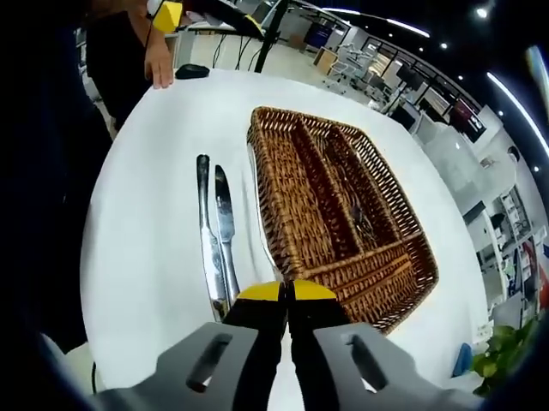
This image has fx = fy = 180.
Q1. How far back from the lens is the point at (168, 235)? Use mm. Number only.
A1. 170

Q2. Give the depth of the point at (227, 115) relative to the camera. Use mm. Number only.
A2. 317

Q3. Estimate depth: the thin knife seen at (226, 221). Use mm. Number only.
A3. 206

Q4. Let me know the depth of the point at (359, 255). Use mm. Number only.
A4. 177

Q5. checking depth order, the point at (260, 67) or the point at (361, 69) nearer the camera?
A5. point at (260, 67)

Q6. Tell me: the point at (274, 241) or the point at (378, 91), which is nearer the camera?
A6. point at (274, 241)

Q7. How far from the thin knife seen at (226, 221) is the point at (361, 69)? Use mm. Number only.
A7. 5370

